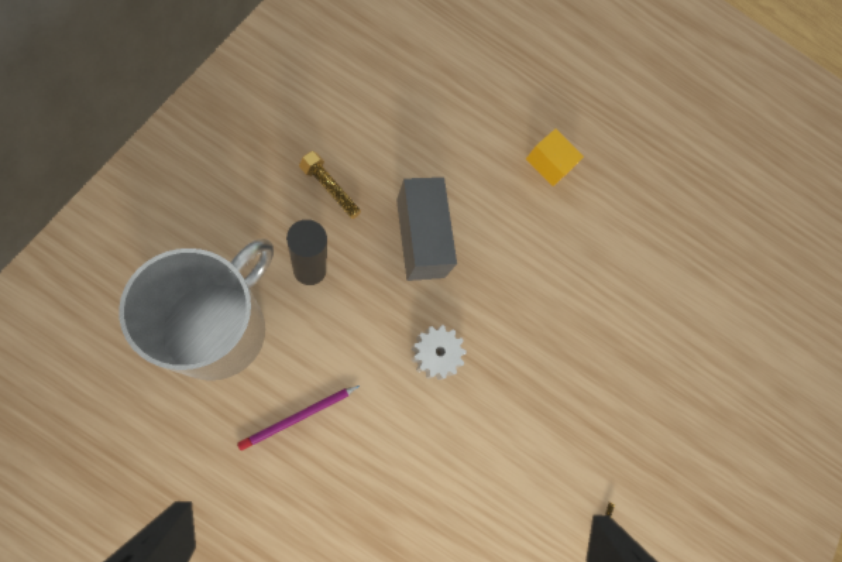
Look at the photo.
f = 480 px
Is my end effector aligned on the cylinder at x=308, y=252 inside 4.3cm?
nope

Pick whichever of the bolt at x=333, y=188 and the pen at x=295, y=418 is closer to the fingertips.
In the comparison of the bolt at x=333, y=188 and the pen at x=295, y=418, the gripper's nearest is the pen.

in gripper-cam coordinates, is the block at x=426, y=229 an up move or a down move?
In the camera picture, the jaws need to travel toward the block at x=426, y=229 by going up.

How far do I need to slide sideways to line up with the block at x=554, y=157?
The arm's lateral step to align the jaws with the block at x=554, y=157 is 14.7cm to the right.

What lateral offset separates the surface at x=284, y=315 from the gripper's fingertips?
To be in line with the surface at x=284, y=315, the fingertips should slide 9.8cm to the left.

